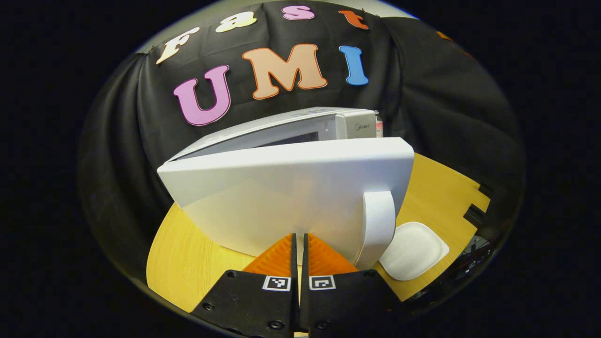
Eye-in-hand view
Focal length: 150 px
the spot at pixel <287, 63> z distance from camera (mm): 478
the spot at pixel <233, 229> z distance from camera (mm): 178
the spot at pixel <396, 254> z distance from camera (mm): 189
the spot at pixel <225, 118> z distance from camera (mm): 553
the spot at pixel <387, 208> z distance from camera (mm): 96
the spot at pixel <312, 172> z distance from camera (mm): 104
